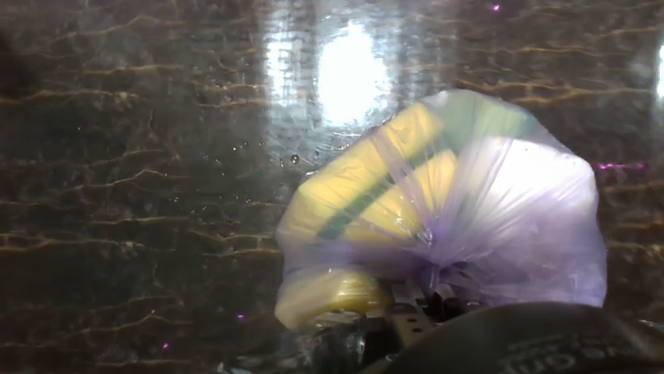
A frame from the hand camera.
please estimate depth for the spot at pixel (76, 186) 469 mm
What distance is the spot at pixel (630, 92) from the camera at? 439 mm
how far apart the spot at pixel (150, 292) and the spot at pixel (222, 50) 251 mm
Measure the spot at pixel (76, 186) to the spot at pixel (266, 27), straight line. 245 mm
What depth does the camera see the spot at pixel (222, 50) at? 452 mm
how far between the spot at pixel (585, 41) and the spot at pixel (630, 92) 64 mm
